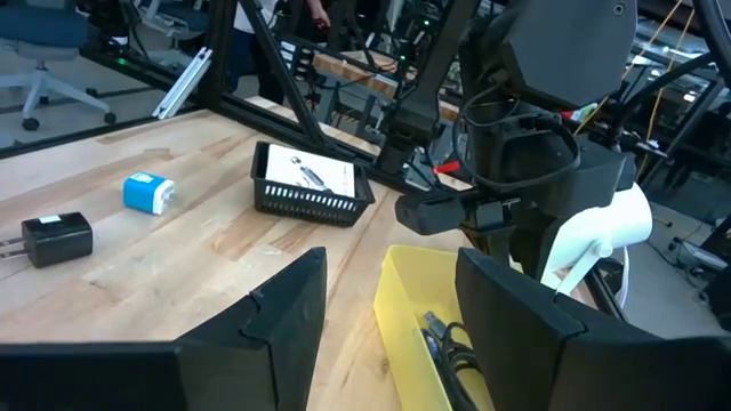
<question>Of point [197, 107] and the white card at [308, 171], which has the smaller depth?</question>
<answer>white card at [308, 171]</answer>
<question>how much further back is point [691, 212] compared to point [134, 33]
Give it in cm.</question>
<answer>330.0</answer>
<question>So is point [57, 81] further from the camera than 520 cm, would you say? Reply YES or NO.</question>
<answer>NO</answer>
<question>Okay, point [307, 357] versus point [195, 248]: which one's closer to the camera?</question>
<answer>point [307, 357]</answer>
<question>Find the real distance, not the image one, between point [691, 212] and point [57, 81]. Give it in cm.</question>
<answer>579.8</answer>
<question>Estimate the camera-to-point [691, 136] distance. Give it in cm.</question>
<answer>373.2</answer>
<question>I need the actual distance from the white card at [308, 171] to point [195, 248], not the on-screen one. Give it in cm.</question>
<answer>17.1</answer>
